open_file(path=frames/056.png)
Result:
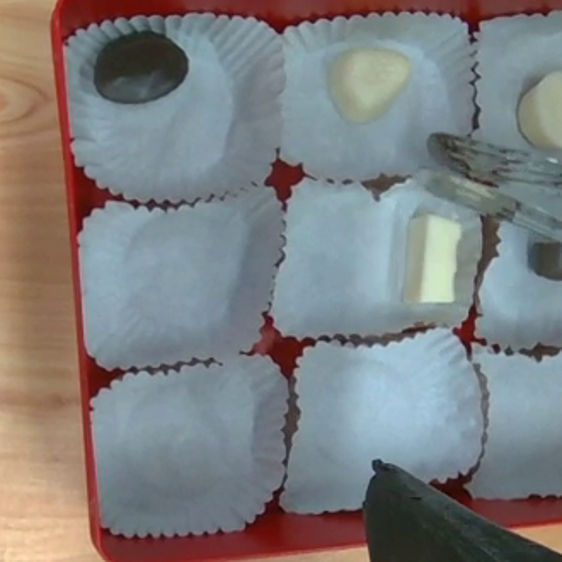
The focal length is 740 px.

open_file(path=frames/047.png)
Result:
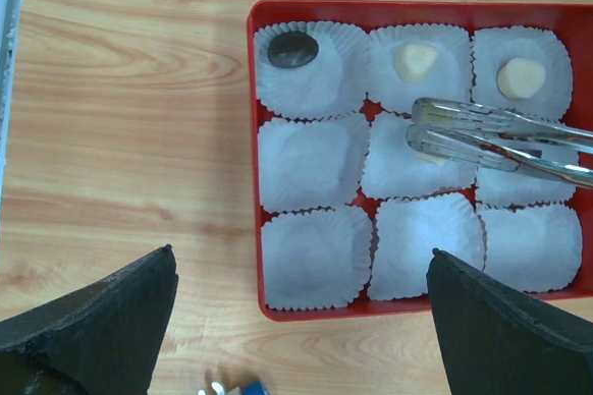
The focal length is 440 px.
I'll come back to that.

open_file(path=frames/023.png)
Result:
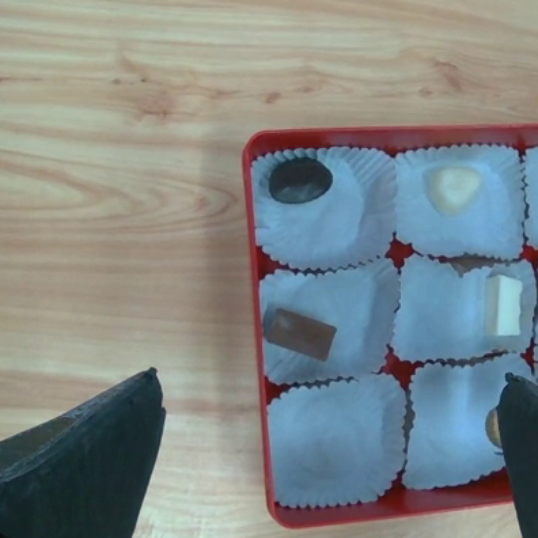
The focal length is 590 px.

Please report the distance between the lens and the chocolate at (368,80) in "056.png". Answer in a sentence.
It's roughly 292 mm from the lens.

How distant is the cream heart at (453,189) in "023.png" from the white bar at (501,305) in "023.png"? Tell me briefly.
74 mm or so.

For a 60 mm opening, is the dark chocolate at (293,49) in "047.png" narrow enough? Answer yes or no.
yes

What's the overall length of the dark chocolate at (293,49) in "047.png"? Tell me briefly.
About 37 mm.

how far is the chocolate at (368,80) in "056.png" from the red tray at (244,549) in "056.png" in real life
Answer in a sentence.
I get 191 mm.

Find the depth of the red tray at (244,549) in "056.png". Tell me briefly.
279 mm, roughly.

